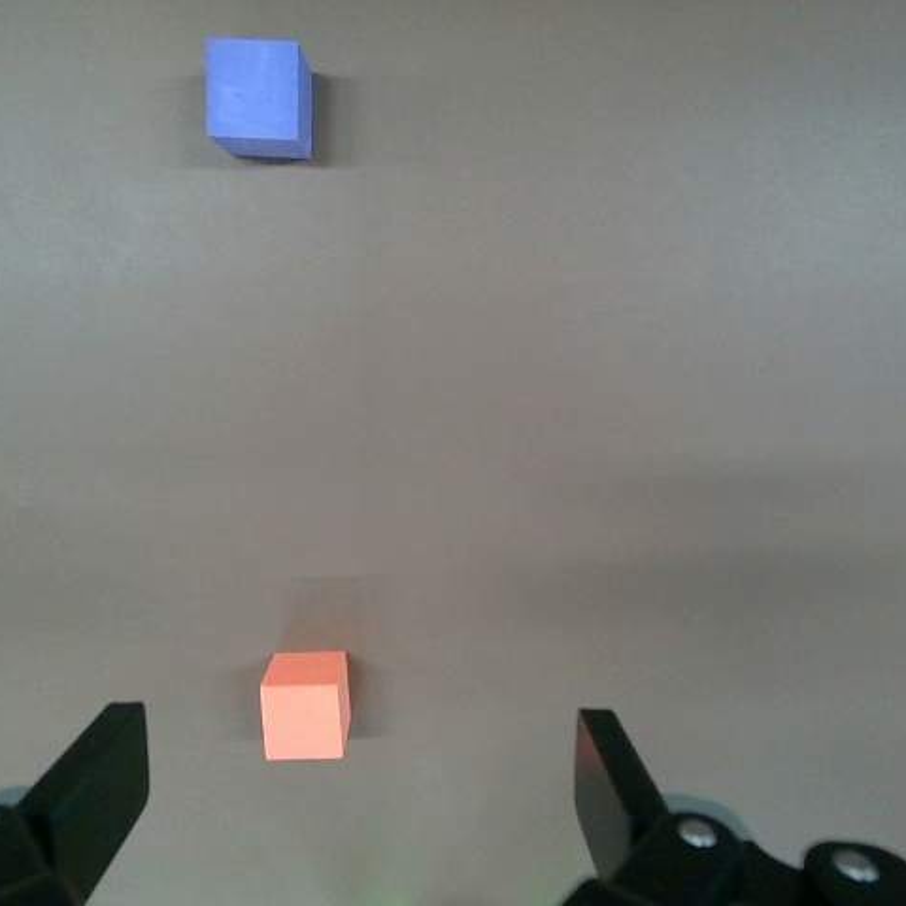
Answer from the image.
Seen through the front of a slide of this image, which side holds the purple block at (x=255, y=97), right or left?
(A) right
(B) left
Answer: (B)
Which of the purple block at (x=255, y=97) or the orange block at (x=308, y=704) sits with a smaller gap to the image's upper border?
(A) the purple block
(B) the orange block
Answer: (A)
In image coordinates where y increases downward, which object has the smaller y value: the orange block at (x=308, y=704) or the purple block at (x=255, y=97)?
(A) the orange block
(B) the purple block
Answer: (B)
